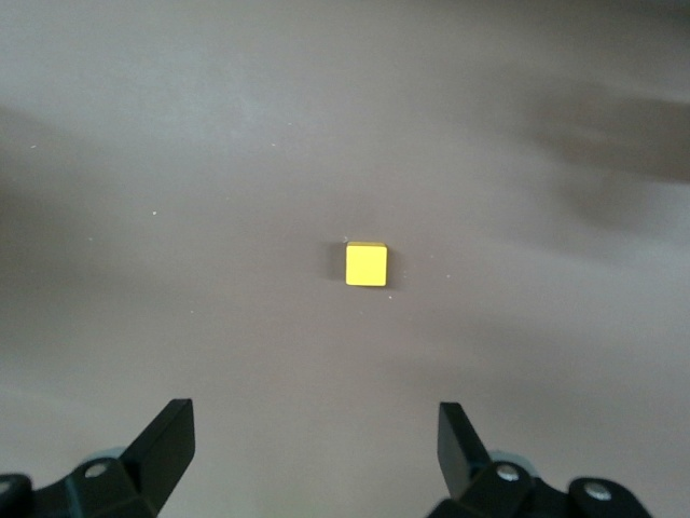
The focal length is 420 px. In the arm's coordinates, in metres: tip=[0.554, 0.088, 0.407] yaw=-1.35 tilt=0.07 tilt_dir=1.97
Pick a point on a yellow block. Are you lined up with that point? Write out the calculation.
Yellow block: at (364, 258)
Spot straight below the gripper: (355, 271)
Error right in the image ≈ 0.012 m
Error up in the image ≈ 0.017 m
Image right, in the arm's axes = (cos(yaw), sin(yaw)) = (cos(-1.35), sin(-1.35)) = (0.219, -0.976)
Image up, in the arm's axes = (-sin(yaw), cos(yaw)) = (0.976, 0.219)
Move = error right × image right + error up × image up = 0.012 × (0.219, -0.976) + 0.017 × (0.976, 0.219) = (0.019, -0.008) m
Target = tip + move = (0.554, 0.088) + (0.019, -0.008) = (0.573, 0.080) m
Distance to move = √(0.019² + (-0.008)²) = 0.021 m
Lined up (within 0.02 m)? 0.021 ≥ 0.02, so no
